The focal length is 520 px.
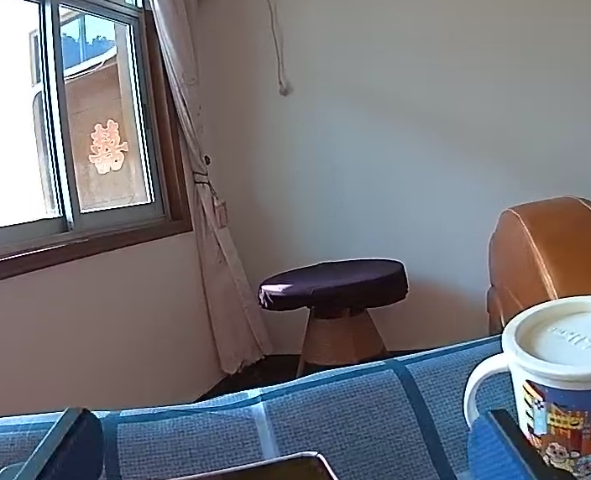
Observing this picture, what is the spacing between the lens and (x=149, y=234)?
207.1cm

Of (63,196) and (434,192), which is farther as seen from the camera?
(434,192)

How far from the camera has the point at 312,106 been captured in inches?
96.91

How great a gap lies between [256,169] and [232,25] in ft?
2.57

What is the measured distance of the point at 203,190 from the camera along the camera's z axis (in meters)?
2.38

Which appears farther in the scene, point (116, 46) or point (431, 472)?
point (116, 46)

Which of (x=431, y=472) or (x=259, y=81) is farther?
(x=259, y=81)

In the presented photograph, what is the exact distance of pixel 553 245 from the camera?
1128 mm

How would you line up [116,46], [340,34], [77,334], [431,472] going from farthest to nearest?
1. [340,34]
2. [116,46]
3. [77,334]
4. [431,472]

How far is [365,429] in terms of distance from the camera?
319 millimetres

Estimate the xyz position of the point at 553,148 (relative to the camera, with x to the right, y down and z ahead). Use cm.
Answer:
(117.5, -43.2, 212.2)

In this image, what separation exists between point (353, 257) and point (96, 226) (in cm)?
122.3

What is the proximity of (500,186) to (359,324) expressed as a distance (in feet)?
3.01

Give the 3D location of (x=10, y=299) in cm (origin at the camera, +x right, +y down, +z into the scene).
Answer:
(-85.4, 16.7, 137.3)

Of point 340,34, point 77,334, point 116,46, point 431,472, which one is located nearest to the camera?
point 431,472

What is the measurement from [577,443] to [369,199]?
2.23 m

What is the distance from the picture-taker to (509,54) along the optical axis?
83.64 inches

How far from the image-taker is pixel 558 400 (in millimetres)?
235

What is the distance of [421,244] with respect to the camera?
2388 millimetres

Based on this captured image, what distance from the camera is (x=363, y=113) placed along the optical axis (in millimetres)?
2391

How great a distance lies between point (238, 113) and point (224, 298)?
0.94 meters

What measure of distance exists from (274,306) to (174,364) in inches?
20.75

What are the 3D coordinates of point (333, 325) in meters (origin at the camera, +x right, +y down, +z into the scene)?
(0.151, 0.334, 2.009)
